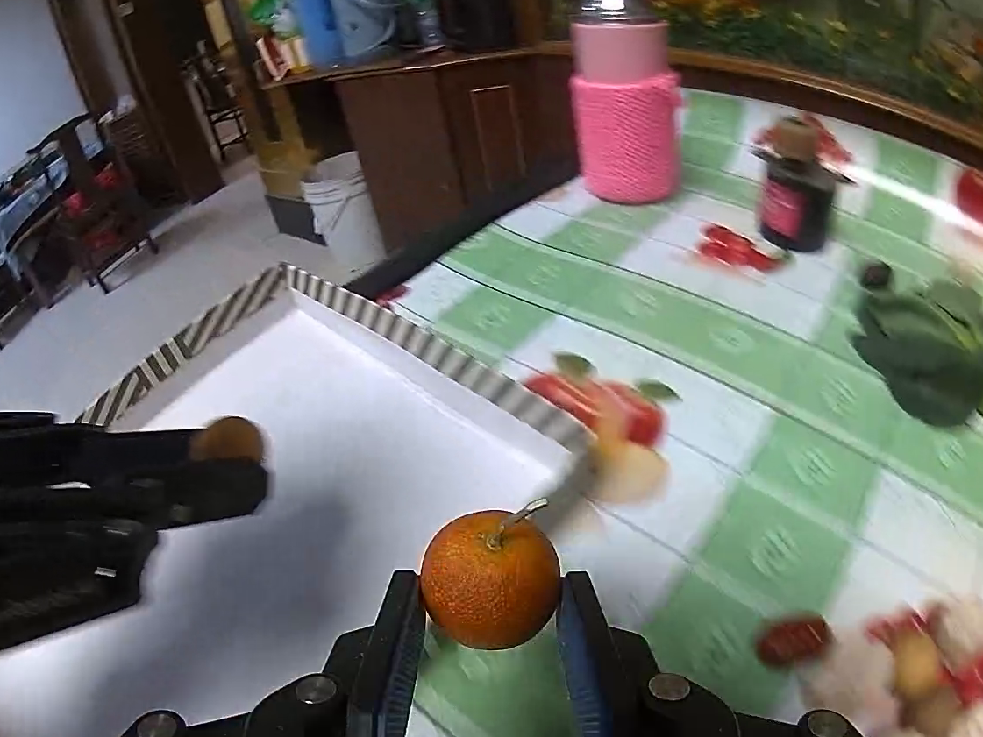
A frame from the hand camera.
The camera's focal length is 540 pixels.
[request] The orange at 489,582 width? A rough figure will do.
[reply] about 3 centimeters
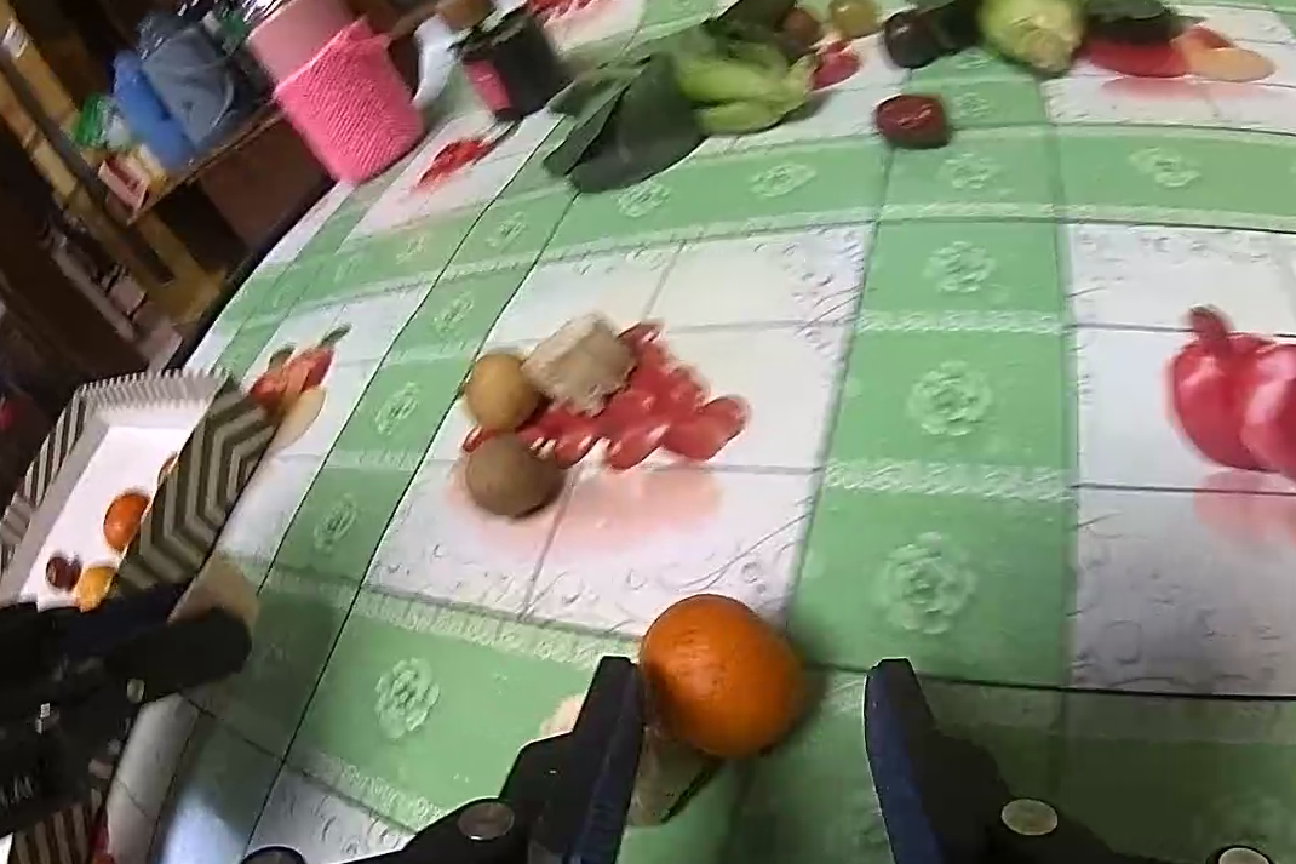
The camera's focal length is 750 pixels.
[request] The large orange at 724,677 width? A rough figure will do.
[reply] about 3 centimeters
